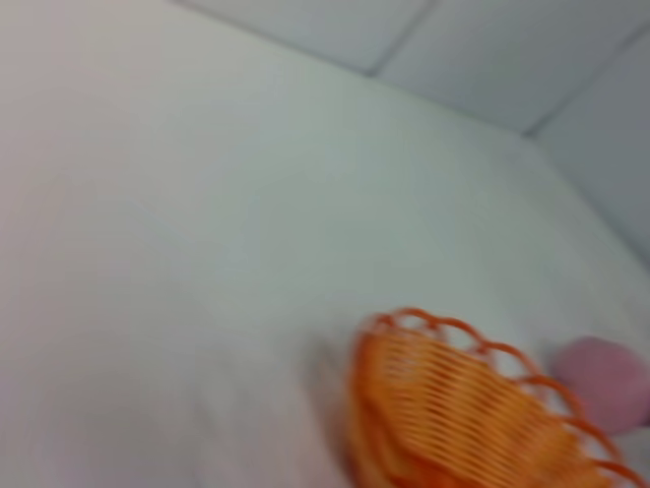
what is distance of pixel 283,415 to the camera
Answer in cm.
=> I'd say 23.6 cm.
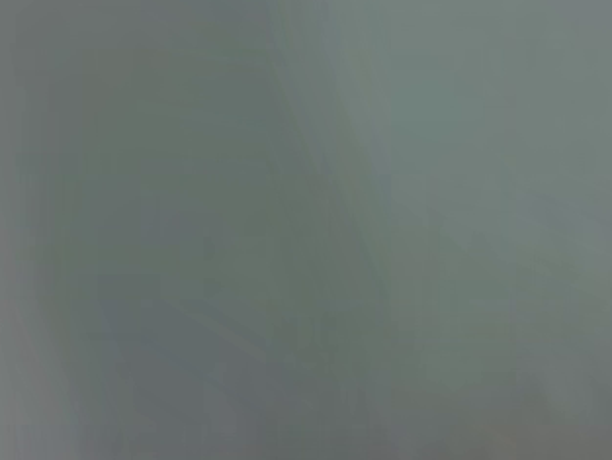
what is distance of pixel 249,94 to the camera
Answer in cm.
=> I'd say 26.6 cm.
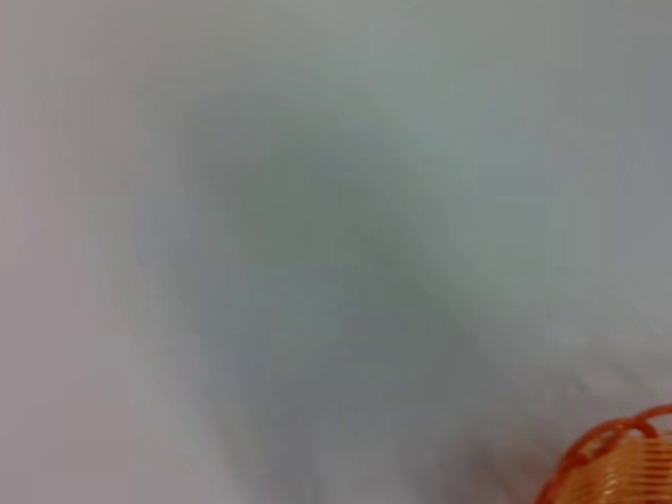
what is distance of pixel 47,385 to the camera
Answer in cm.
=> I'd say 20.1 cm.
